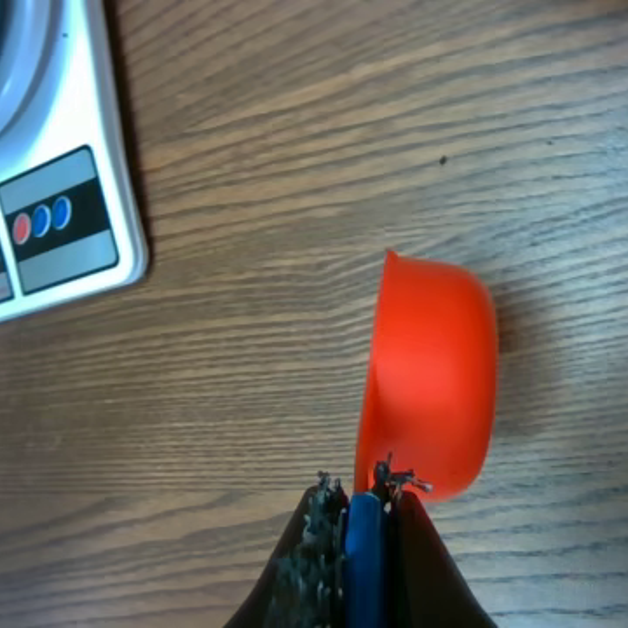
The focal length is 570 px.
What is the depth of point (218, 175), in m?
0.25
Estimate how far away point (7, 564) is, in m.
0.31
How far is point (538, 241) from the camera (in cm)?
19.5
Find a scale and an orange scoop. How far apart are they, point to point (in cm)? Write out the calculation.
Scale: pixel (18, 201), depth ≈ 27.0 cm
Orange scoop: pixel (428, 412), depth ≈ 12.0 cm
Offset in the image plane ≈ 19.8 cm
Depth offset = 27.0 − 12.0 = 15.0 cm
Straight-line distance = √(offset in the image plane² + depth offset²) = √(19.8² + 15.0²) = 24.8 cm
